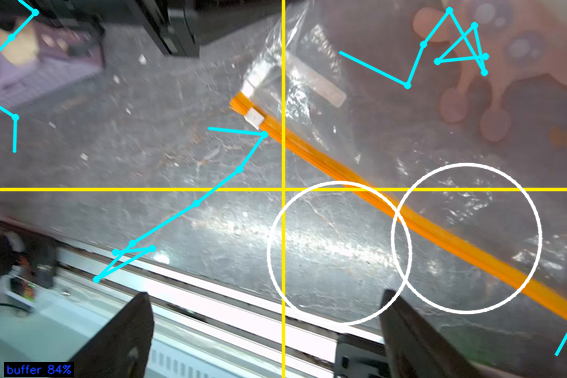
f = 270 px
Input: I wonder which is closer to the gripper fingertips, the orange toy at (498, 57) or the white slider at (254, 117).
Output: Nearer: the white slider
